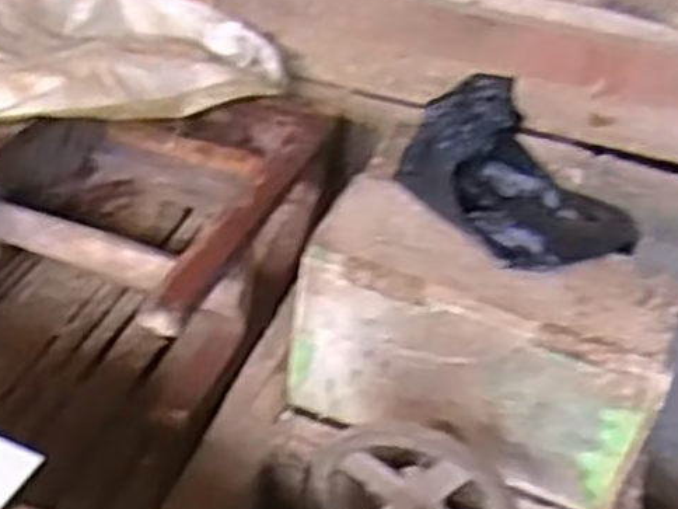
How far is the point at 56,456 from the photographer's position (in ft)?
4.471

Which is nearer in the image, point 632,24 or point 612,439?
point 612,439

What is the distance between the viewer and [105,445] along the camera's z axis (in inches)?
53.74

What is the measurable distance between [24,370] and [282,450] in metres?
0.497

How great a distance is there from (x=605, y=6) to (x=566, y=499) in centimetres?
85.4

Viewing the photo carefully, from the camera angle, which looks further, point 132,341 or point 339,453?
point 132,341

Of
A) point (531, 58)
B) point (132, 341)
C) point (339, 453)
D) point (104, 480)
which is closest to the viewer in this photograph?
point (339, 453)

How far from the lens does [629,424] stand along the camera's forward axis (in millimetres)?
1010

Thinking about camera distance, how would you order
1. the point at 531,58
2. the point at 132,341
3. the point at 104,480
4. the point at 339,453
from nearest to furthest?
the point at 339,453 < the point at 104,480 < the point at 132,341 < the point at 531,58

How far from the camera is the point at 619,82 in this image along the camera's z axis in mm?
1712

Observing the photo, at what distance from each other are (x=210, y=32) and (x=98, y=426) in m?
0.753

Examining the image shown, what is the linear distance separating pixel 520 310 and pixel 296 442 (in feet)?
1.075

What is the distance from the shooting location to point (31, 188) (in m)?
1.758

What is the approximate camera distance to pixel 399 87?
6.004 ft

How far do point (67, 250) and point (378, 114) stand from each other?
0.585m

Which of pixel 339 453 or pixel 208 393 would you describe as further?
pixel 208 393

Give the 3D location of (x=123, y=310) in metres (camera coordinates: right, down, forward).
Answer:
(-0.328, 0.085, 1.581)

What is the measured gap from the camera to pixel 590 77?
172.4cm

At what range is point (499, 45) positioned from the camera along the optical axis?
5.687 ft

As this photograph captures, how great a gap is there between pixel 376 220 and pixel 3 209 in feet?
2.390

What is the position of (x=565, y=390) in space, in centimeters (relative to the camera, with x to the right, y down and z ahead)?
(21.5, 12.9, 101.3)

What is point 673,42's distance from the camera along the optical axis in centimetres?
164.8

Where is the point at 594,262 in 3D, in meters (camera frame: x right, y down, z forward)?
(0.249, 0.008, 1.040)
